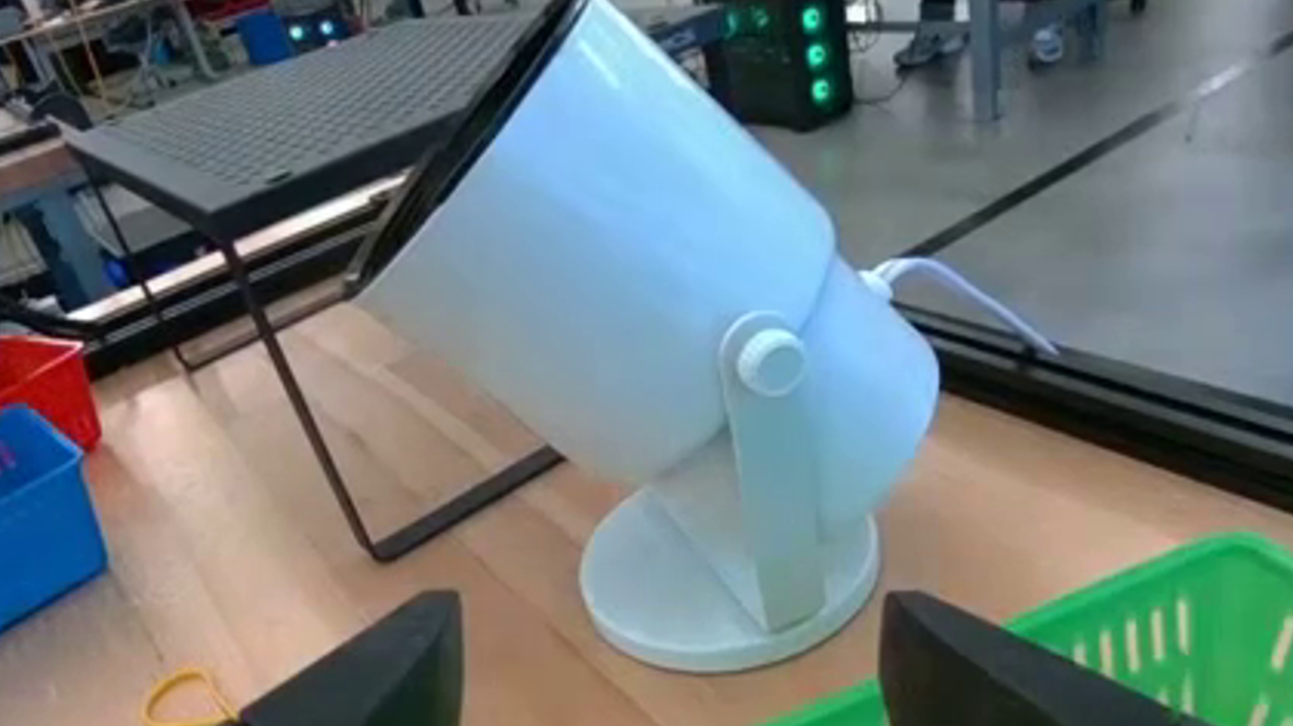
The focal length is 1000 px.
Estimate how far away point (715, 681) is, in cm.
31.1
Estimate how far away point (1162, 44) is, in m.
3.130
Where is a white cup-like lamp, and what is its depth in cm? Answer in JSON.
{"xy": [598, 256], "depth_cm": 23.5}
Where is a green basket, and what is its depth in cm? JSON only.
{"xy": [1226, 629], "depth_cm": 23.5}
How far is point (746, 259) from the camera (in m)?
0.245
